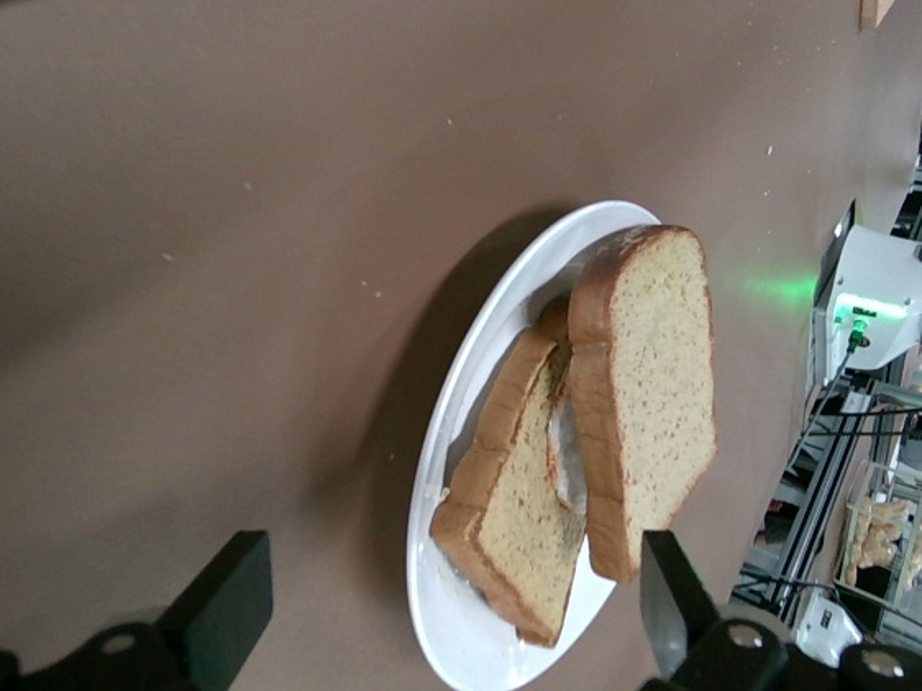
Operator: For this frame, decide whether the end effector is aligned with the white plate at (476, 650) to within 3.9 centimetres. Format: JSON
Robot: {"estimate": false}
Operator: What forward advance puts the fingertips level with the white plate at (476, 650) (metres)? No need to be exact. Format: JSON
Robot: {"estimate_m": 0.09}
